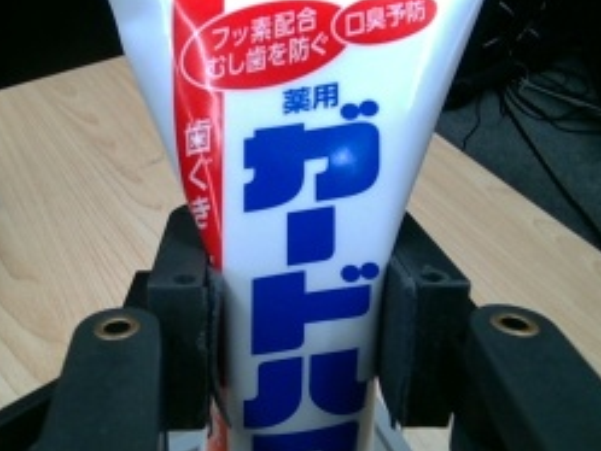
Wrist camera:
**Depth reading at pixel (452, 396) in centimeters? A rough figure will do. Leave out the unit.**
8

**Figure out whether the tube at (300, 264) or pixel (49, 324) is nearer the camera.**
tube at (300, 264)

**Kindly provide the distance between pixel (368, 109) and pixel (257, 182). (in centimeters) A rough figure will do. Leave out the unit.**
2

